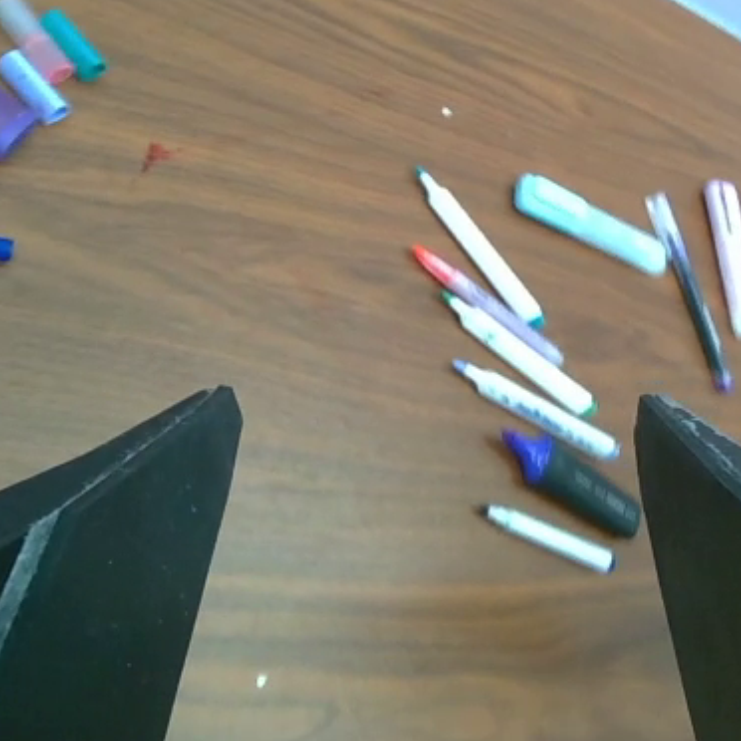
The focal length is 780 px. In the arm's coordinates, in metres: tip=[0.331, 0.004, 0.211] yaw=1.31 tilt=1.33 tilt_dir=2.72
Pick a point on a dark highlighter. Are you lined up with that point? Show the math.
Dark highlighter: at (554, 471)
Where the gripper would land if it went straight down: (172, 527)
Offset right in the image ~ 0.181 m
Offset up in the image ~ 0.039 m
Image right, in the arm's axes = (cos(yaw), sin(yaw)) = (cos(1.31), sin(1.31)) = (0.258, 0.966)
Image up, in the arm's axes = (-sin(yaw), cos(yaw)) = (-0.966, 0.258)
Move = offset right * image right + offset up * image up = 0.181 * (0.258, 0.966) + 0.039 * (-0.966, 0.258) = (0.009, 0.185) m
New position = tip + move = (0.331, 0.004) + (0.009, 0.185) = (0.340, 0.189) m
Distance to move = sqrt(0.009**2 + 0.185**2) = 0.185 m
Lined up (within 0.02 m)? 0.185 >= 0.02, so no
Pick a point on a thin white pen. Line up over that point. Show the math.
Thin white pen: at (445, 204)
Where the gripper would land if it went straight down: (172, 527)
Offset right in the image ~ 0.116 m
Offset up in the image ~ 0.178 m
Image right, in the arm's axes = (cos(yaw), sin(yaw)) = (cos(1.31), sin(1.31)) = (0.258, 0.966)
Image up, in the arm's axes = (-sin(yaw), cos(yaw)) = (-0.966, 0.258)
Move = offset right * image right + offset up * image up = 0.116 * (0.258, 0.966) + 0.178 * (-0.966, 0.258) = (-0.142, 0.158) m
New position = tip + move = (0.331, 0.004) + (-0.142, 0.158) = (0.189, 0.162) m
Distance to move = sqrt((-0.142)**2 + 0.158**2) = 0.212 m
Already lined up (within 0.02 m)? 0.212 >= 0.02, so no
